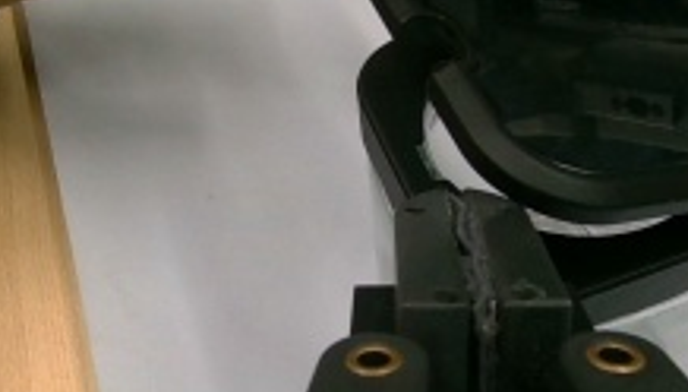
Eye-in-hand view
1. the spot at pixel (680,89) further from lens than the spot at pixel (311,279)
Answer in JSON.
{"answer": false}
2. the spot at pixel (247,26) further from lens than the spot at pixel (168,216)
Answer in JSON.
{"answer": true}
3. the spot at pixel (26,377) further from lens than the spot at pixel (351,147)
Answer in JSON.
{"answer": false}
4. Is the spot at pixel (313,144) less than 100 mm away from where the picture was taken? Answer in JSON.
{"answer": false}
